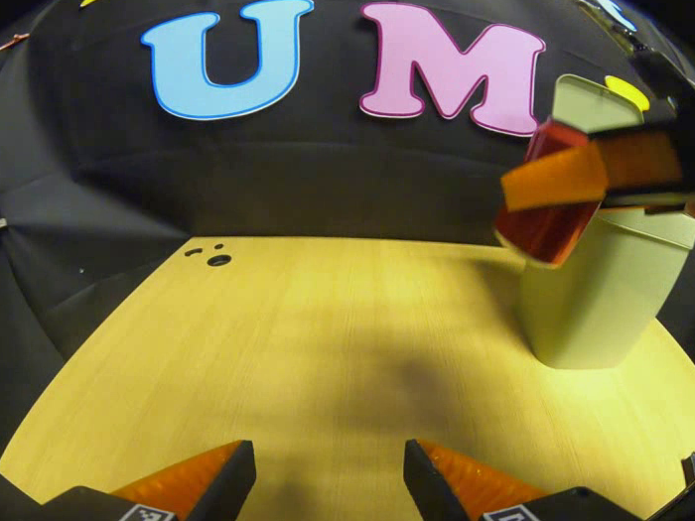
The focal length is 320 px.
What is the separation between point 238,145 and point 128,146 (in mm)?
263

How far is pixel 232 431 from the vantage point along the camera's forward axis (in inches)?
10.91

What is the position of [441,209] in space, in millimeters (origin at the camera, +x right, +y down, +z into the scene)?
(205, -131, 683)

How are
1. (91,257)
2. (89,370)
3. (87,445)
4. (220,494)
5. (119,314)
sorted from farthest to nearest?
(91,257) → (119,314) → (89,370) → (87,445) → (220,494)

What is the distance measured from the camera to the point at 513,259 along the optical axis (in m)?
0.702

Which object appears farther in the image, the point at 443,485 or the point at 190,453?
the point at 190,453

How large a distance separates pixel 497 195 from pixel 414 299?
0.342 metres

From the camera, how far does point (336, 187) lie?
2.163 ft

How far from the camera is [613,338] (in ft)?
1.062

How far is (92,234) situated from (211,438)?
0.659 meters

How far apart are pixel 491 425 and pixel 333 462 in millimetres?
181

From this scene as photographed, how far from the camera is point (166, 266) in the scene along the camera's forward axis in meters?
0.646

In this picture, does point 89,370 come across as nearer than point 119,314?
Yes

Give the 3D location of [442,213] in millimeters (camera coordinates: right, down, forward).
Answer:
(208, -121, 687)

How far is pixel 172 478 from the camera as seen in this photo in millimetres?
81

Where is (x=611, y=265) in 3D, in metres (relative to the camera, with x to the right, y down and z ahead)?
(0.298, -0.009, 0.272)

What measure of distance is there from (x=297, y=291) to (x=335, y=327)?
4.96 inches

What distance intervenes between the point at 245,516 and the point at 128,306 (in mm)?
476

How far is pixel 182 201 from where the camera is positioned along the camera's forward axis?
0.675 metres

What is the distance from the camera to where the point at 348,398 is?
33.2 centimetres

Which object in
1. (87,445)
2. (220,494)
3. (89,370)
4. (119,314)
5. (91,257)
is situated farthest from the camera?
(91,257)

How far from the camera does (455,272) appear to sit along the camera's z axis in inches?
24.84

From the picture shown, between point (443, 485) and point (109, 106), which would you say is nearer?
point (443, 485)
